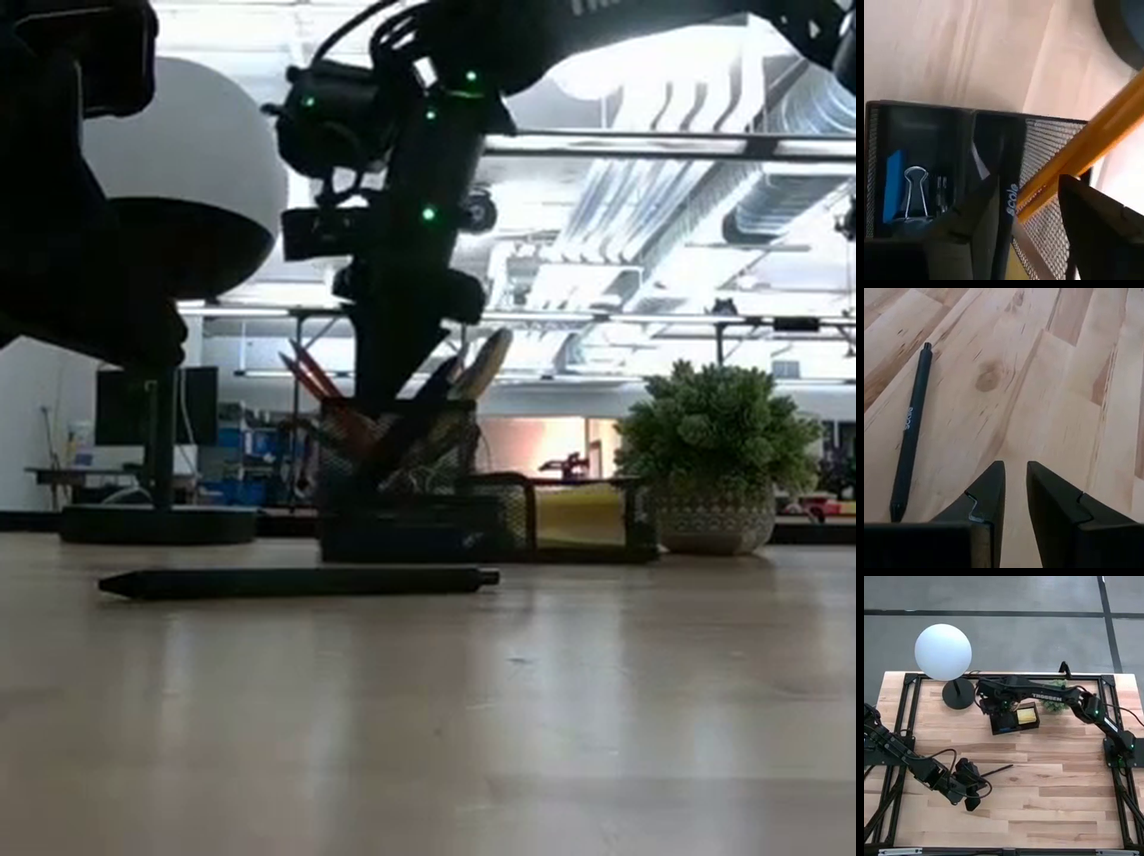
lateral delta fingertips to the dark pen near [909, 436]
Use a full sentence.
Compared with the fingertips, the dark pen near [909, 436] sits off to the side by 7.1 centimetres left.

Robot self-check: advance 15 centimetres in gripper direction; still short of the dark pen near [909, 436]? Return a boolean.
false

